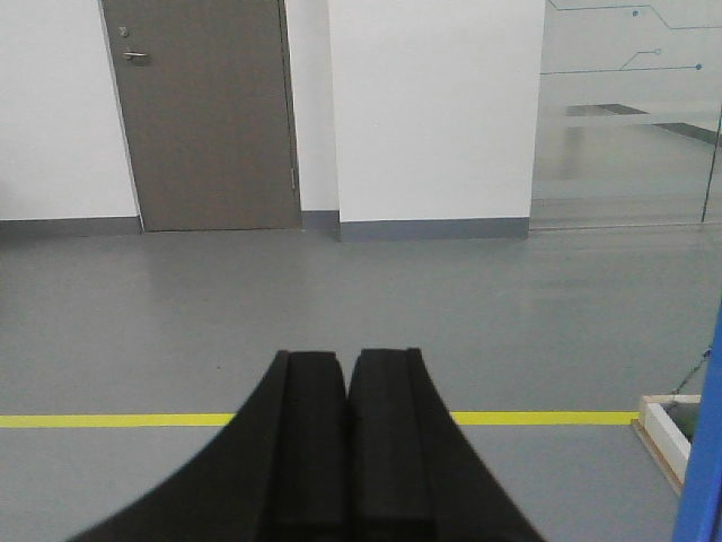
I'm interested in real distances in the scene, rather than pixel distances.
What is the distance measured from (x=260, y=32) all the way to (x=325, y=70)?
0.371 meters

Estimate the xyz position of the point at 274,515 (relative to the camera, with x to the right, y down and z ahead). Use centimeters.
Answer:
(-1.0, 3.9, 8.1)

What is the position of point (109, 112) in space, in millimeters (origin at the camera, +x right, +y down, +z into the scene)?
(-1249, -707, 2983)

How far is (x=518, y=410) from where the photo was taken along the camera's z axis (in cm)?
155.1

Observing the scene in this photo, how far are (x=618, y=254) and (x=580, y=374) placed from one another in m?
1.070

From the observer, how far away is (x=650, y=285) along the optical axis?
2.247m

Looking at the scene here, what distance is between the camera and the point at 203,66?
287.4cm

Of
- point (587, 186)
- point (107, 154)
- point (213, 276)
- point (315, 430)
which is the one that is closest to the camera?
point (315, 430)

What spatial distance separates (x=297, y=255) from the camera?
108.02 inches

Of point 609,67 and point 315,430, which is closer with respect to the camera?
point 315,430

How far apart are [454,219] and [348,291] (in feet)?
2.651

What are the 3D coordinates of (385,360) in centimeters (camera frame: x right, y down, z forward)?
(0.9, 2.5, 12.4)

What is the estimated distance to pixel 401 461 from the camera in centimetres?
9.1

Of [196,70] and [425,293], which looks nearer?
[425,293]

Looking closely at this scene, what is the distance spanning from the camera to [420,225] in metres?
2.851

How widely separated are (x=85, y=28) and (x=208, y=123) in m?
0.745

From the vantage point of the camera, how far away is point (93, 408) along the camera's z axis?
1663 millimetres

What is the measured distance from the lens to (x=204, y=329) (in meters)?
2.089

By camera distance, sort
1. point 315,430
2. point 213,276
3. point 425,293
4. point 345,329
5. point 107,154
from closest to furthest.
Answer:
point 315,430
point 345,329
point 425,293
point 213,276
point 107,154

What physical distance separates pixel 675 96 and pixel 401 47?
1341mm

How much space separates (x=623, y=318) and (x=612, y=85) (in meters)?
1.256

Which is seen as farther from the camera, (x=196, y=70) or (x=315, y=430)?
(x=196, y=70)

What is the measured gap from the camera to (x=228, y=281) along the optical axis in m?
2.484
